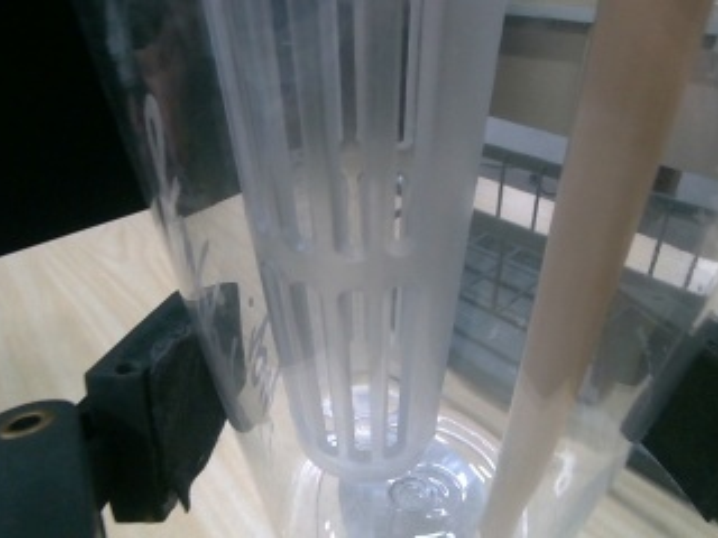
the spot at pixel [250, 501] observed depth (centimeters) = 23
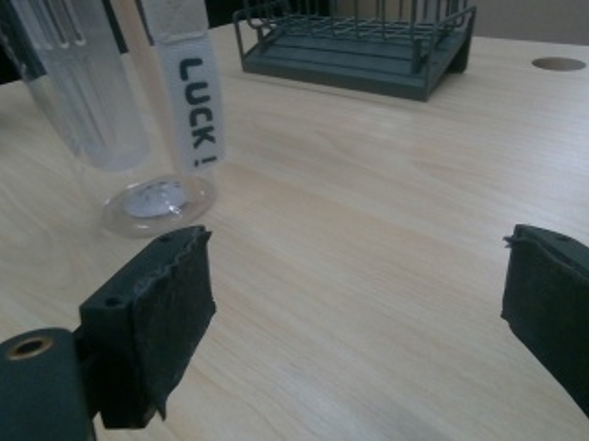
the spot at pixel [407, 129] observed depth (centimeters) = 30
